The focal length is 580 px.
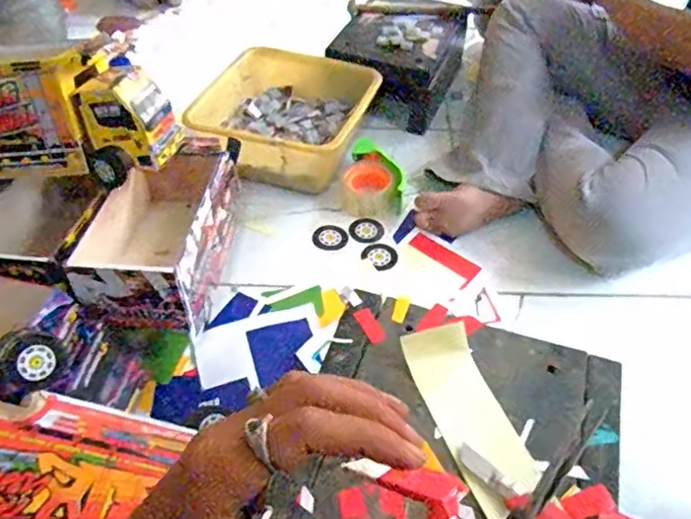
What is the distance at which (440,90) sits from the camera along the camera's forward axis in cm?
107.1

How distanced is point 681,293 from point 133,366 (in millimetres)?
761

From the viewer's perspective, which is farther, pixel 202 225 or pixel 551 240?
pixel 551 240

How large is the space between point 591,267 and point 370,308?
17.30 inches

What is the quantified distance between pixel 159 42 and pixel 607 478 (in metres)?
1.289

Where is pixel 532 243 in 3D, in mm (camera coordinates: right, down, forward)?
(292, -25, 909)

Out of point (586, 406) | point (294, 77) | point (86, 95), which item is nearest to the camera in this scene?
point (586, 406)

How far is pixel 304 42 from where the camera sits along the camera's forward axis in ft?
4.966

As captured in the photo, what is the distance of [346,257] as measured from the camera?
3.012 ft

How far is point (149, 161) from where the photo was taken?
738 mm

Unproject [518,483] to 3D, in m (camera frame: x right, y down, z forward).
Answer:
(0.140, 0.182, 0.475)

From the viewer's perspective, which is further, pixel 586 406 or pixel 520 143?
pixel 520 143

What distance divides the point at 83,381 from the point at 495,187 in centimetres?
66.9

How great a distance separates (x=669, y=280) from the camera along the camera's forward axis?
86.1 centimetres

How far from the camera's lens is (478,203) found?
94.9cm

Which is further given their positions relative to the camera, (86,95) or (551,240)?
(551,240)

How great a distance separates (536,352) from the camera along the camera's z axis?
55.9 centimetres

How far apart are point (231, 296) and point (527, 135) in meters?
0.558

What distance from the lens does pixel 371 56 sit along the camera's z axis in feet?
3.477

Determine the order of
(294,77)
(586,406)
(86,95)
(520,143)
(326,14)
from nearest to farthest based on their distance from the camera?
1. (586,406)
2. (86,95)
3. (520,143)
4. (294,77)
5. (326,14)

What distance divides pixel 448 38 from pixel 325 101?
253 mm

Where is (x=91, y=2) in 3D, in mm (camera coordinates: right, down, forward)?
(-673, -680, 1545)

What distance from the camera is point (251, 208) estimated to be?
1.001 m
